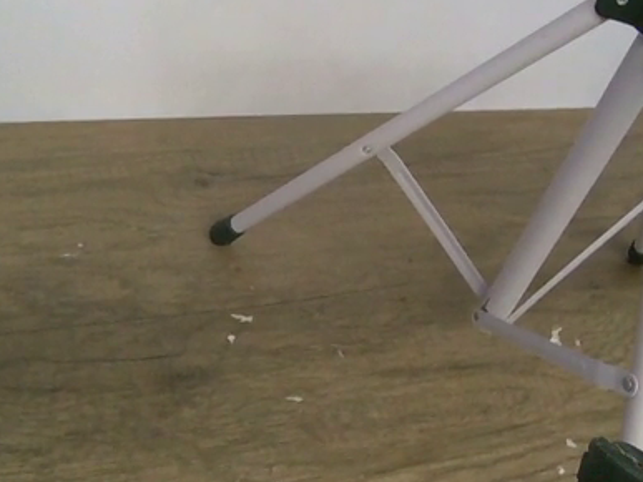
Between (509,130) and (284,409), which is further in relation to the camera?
(509,130)

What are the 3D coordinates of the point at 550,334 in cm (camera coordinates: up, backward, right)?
(-7.0, -49.8, 17.0)

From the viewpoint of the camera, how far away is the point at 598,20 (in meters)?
0.31

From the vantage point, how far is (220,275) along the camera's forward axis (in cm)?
47.7

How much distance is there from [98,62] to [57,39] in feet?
0.13

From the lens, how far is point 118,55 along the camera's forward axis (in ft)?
1.78

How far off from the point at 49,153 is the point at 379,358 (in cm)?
32.1

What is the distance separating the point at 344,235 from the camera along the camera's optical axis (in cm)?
53.2

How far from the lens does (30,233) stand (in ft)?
1.54

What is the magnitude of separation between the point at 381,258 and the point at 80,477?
10.82 inches

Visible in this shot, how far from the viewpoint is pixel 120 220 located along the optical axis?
19.50 inches

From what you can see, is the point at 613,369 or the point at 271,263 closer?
the point at 613,369

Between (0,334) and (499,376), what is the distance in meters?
0.34

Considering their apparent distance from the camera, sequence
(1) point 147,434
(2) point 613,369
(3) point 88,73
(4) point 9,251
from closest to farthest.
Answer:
(2) point 613,369, (1) point 147,434, (4) point 9,251, (3) point 88,73

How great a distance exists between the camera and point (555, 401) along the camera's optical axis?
45.6cm

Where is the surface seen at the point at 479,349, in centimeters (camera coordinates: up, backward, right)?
(-7.8, -47.6, 11.2)

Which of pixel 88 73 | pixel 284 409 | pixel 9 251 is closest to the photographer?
pixel 284 409

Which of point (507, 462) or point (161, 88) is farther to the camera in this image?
point (161, 88)

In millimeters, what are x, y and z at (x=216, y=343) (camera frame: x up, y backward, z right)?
(-69, -434, -71)

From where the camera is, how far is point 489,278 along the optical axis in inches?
20.76

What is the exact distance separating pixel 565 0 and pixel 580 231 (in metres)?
0.23

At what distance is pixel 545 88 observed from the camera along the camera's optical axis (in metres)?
0.72

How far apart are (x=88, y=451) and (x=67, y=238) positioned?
6.82 inches
